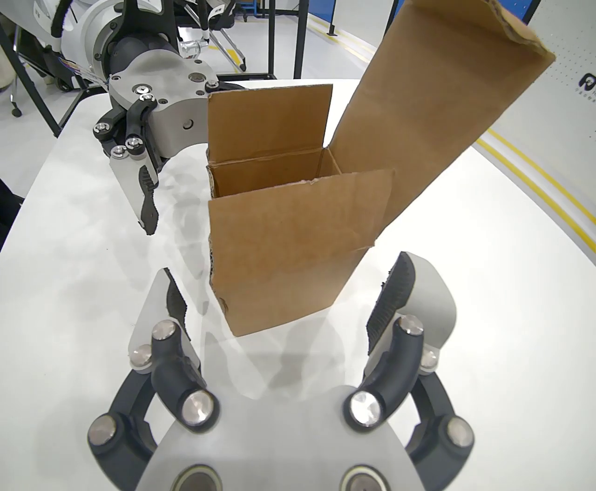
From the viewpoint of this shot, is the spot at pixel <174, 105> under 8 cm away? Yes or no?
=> no
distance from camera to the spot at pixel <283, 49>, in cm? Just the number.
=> 231.8
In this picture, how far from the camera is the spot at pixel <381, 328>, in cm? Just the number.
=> 8.8
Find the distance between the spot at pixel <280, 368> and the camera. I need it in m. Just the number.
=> 0.154
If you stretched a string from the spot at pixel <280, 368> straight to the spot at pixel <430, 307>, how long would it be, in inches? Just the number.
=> 4.4
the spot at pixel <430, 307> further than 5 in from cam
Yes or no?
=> no
